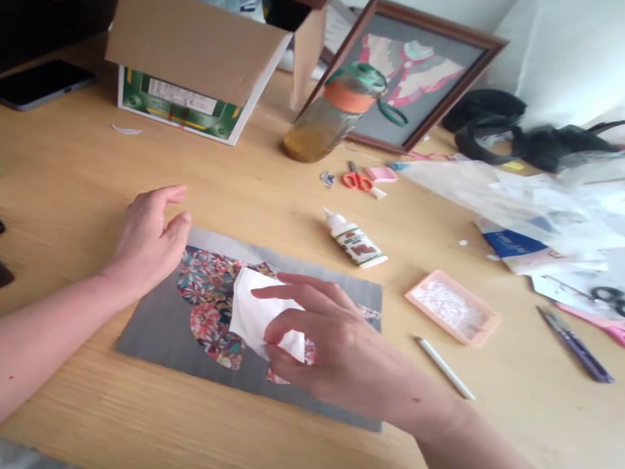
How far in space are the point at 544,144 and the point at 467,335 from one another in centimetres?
65.4

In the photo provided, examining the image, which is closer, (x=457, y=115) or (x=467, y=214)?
(x=467, y=214)

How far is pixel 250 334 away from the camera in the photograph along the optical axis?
24.8 centimetres

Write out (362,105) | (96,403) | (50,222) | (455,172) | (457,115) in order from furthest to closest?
1. (457,115)
2. (455,172)
3. (362,105)
4. (50,222)
5. (96,403)

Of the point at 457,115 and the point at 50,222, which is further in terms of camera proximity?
the point at 457,115

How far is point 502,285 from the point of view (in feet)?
1.838

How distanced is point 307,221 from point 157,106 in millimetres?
302

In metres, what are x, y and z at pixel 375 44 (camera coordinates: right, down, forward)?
(0.081, -0.382, 0.566)

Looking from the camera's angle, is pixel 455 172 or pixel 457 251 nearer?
pixel 457 251

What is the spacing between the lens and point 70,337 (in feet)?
0.574

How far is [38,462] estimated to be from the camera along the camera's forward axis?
0.563 feet

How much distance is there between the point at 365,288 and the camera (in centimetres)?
41.6

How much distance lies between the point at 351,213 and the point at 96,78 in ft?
1.569

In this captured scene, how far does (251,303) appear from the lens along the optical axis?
29.8cm

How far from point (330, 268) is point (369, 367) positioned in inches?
7.85

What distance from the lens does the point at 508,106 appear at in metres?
0.904

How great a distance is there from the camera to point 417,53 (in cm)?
58.7

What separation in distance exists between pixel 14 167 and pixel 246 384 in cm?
39.2

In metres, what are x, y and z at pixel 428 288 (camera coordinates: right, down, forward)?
(0.133, 0.093, 0.470)

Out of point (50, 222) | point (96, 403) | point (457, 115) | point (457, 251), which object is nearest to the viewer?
point (96, 403)

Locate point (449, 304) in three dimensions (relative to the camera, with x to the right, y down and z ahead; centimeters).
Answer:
(15.6, 11.8, 47.3)

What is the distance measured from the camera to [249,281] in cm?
32.7

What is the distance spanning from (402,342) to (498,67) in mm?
896
